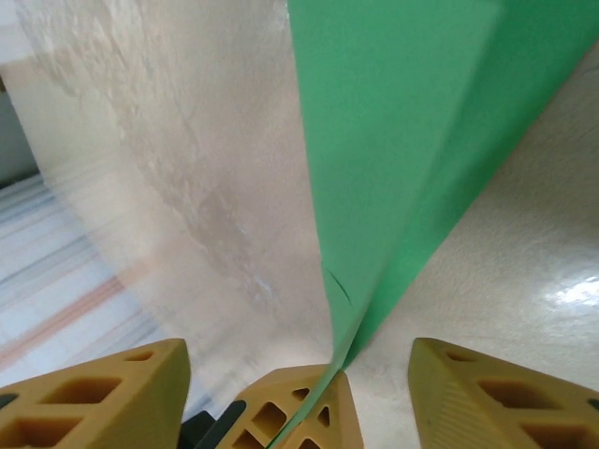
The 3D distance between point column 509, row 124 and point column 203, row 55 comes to 119 millimetres.
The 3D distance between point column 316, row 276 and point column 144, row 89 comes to 138 millimetres.
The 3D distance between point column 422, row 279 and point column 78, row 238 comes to 762 millimetres.
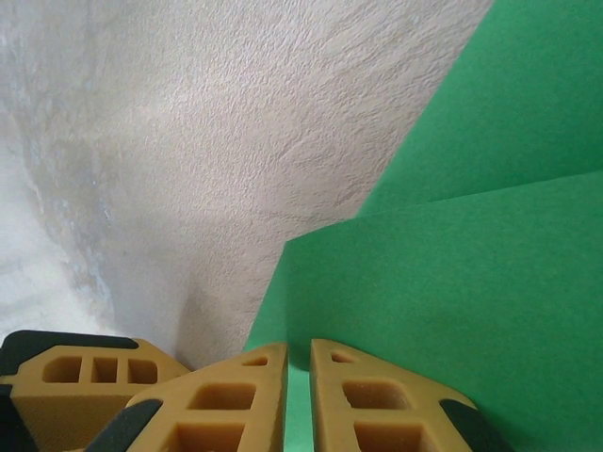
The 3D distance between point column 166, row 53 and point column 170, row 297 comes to 80 millimetres.
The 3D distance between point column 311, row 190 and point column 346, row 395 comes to 42 millimetres.
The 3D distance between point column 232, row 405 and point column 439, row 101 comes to 68 millimetres.
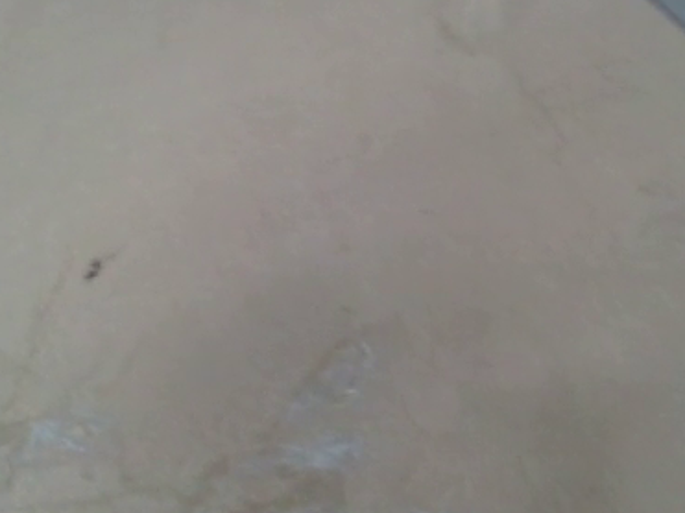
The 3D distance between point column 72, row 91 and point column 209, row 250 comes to 104 millimetres.
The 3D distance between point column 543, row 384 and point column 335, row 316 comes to 60 millimetres.
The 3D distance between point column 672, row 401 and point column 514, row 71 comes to 130 millimetres.
